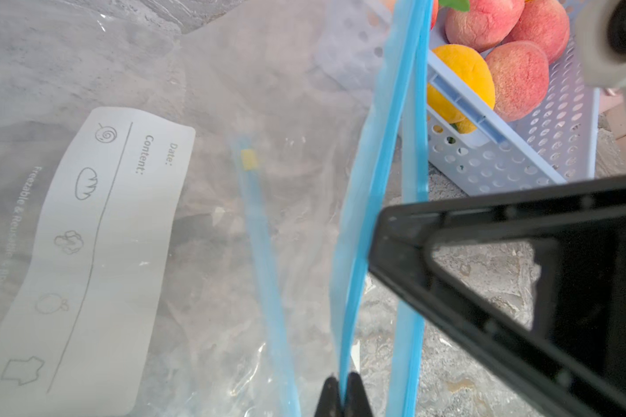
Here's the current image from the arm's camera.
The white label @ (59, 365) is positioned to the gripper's left.
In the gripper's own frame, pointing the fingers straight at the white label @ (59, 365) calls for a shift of 140 mm left and 40 mm down.
